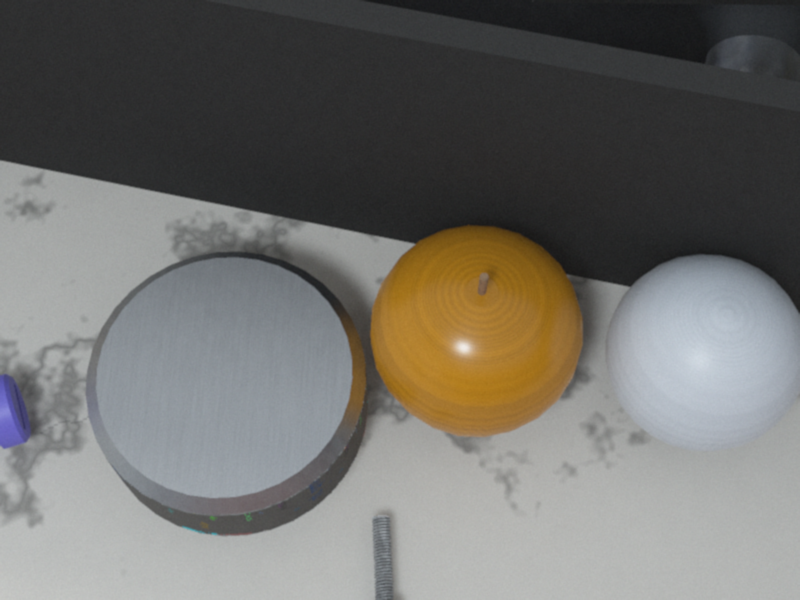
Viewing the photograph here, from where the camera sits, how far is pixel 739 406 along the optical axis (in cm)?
36.8

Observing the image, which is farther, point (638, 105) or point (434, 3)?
point (434, 3)

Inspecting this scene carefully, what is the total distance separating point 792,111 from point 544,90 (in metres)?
0.063

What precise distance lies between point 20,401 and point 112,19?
130 millimetres

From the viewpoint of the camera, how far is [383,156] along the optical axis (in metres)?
0.392

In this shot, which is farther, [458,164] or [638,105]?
[458,164]

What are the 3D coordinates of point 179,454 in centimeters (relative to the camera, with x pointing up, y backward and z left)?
(-4.5, -37.6, 6.5)

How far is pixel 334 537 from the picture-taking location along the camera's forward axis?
40.2 cm

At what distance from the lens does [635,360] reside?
37.7 centimetres

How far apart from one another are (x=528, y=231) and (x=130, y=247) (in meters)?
0.137

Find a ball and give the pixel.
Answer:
(705,352)

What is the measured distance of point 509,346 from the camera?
0.367 metres

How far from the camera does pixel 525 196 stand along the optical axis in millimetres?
395

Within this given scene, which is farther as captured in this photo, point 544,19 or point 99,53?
point 544,19

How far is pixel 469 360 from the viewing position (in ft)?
1.202

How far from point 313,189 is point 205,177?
38 mm

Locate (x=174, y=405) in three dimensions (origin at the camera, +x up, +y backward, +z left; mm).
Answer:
(-31, -382, 67)

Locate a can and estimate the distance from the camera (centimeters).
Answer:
(229, 392), 38.4 centimeters

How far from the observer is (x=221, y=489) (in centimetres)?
37.2
